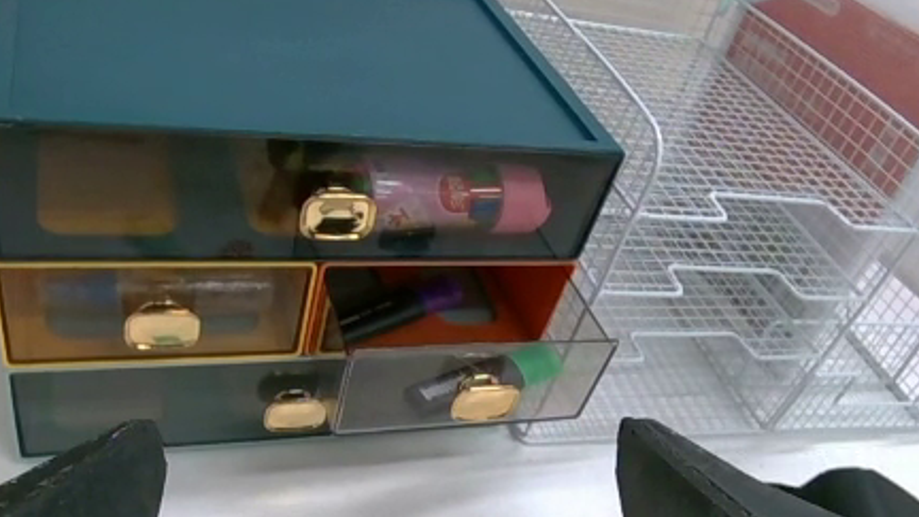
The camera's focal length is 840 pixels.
Measured at the fingertips, my distance to the drawer box at (x=286, y=37) is 38.6 centimetres.
